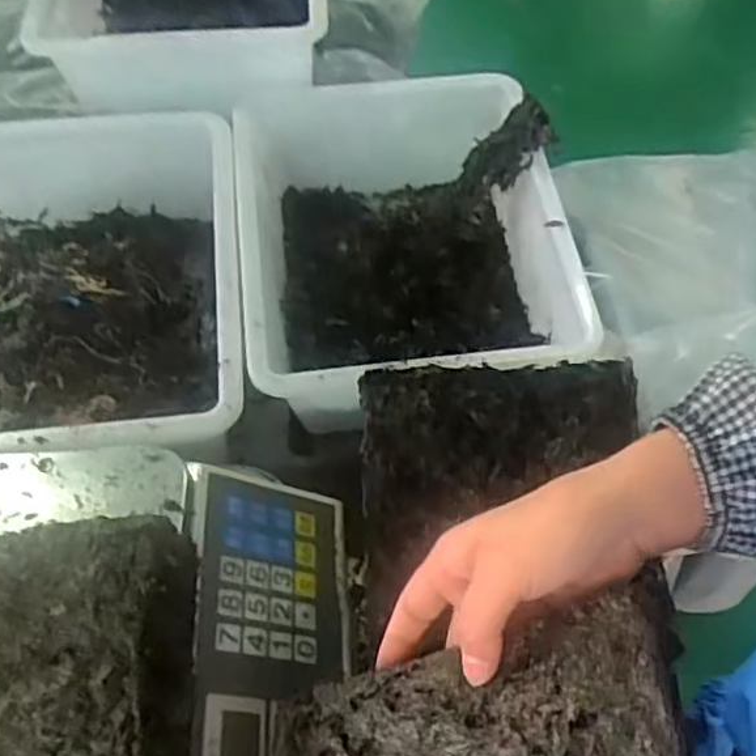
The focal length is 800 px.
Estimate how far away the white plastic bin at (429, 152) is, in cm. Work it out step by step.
Edge pixels: (242, 306), (597, 306)
Physical span ≈ 32.8 cm
Apparent span = 597 − 242 = 355 px
Distance from the camera = focal length × physical span ÷ apparent span = 800 × 32.8 ÷ 355 = 73.9 cm
